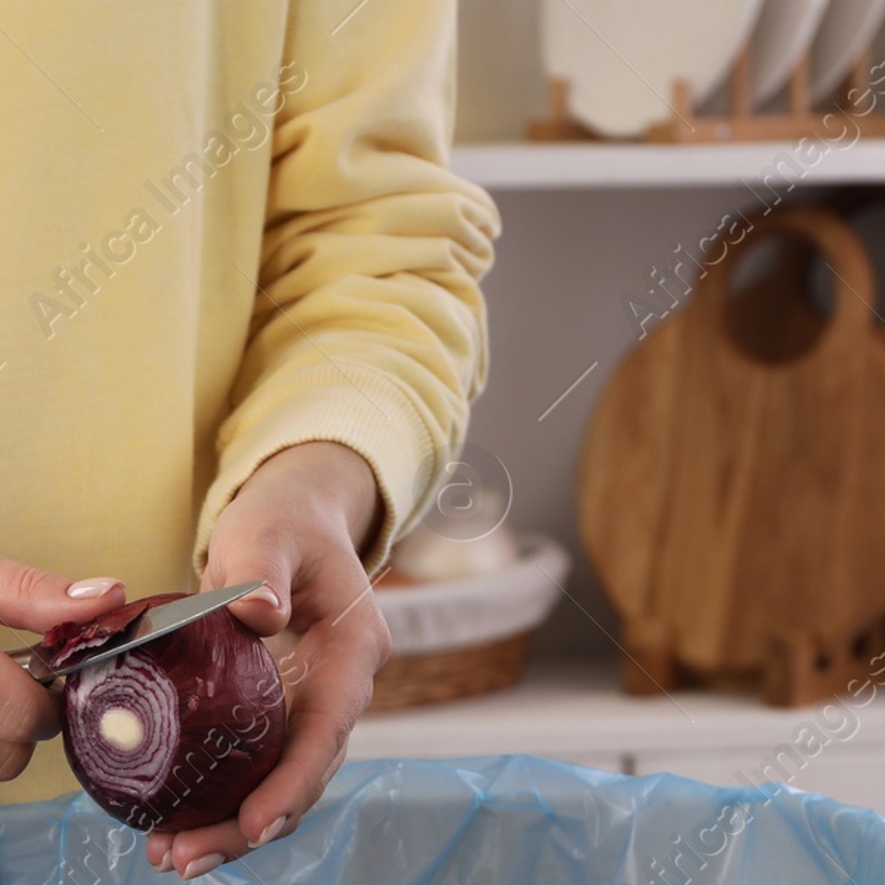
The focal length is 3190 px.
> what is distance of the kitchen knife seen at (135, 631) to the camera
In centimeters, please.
Roughly 107.0 centimeters.
